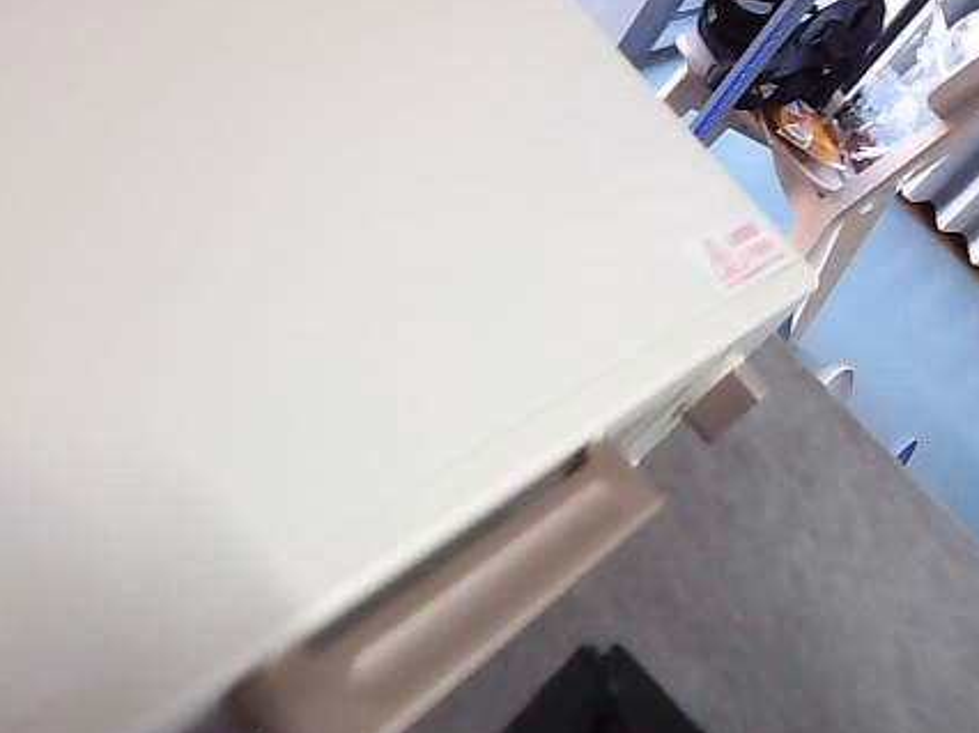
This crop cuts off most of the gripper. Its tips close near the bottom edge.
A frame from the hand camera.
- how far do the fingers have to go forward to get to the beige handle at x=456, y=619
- 10.4 cm
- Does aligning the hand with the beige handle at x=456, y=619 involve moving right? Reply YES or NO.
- NO
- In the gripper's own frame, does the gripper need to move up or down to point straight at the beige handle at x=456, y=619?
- down
